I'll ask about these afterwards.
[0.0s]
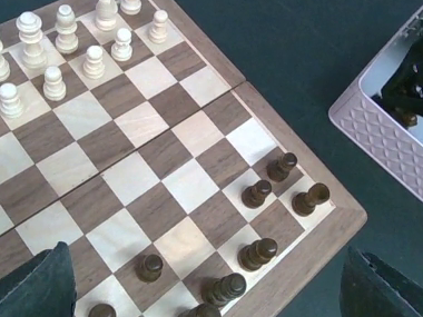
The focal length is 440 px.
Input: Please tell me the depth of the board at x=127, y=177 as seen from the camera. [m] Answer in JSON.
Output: {"value_m": 0.297}
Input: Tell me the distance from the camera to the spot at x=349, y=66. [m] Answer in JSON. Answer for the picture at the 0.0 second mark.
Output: {"value_m": 0.426}
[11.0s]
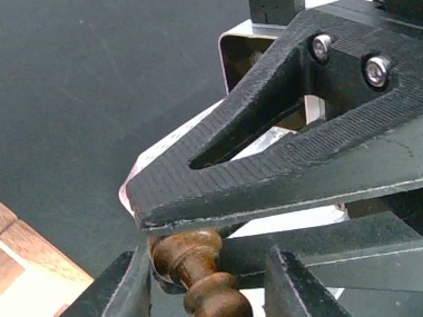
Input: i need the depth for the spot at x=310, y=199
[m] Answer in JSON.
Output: {"value_m": 0.092}
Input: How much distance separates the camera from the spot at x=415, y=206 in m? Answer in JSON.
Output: {"value_m": 0.109}
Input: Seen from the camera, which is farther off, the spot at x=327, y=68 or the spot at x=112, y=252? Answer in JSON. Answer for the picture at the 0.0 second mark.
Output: {"value": "spot at x=327, y=68"}
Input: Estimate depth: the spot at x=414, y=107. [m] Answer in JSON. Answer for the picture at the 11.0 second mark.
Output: {"value_m": 0.084}
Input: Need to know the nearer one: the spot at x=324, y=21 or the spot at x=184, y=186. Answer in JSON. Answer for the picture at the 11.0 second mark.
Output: {"value": "spot at x=184, y=186"}
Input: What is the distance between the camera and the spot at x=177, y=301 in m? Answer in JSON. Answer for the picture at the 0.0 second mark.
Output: {"value_m": 0.275}
